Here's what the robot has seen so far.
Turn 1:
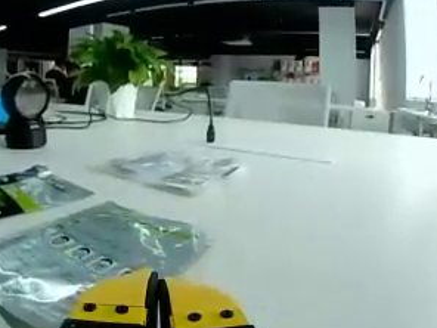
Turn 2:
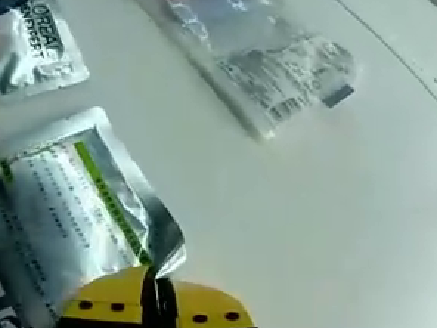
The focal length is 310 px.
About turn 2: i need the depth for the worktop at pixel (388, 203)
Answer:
approx. 193 millimetres
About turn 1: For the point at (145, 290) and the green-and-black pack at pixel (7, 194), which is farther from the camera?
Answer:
the green-and-black pack at pixel (7, 194)
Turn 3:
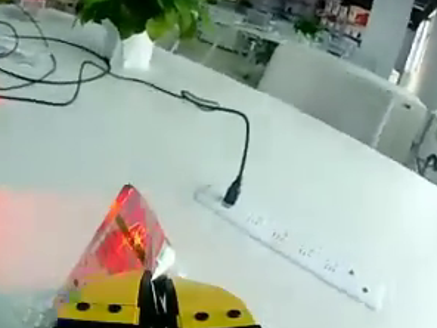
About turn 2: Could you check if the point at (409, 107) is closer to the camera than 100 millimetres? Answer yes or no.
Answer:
no
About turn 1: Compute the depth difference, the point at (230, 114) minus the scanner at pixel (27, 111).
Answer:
approx. 857 millimetres
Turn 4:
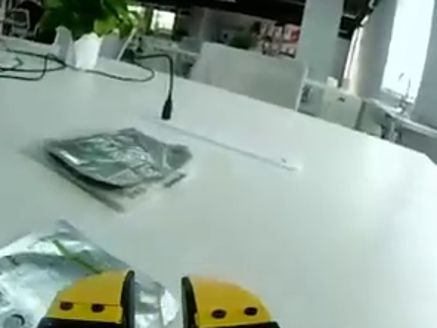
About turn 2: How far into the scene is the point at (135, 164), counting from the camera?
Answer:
approx. 147 millimetres
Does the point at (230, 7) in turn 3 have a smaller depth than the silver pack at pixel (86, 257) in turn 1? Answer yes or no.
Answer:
no
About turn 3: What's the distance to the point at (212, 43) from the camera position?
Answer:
approx. 4346 millimetres
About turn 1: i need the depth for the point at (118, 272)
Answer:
approx. 176 millimetres
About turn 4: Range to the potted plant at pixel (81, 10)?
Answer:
approx. 785 millimetres
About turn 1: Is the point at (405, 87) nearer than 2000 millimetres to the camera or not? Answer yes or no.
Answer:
no
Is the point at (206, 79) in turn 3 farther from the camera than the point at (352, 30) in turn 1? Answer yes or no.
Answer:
no
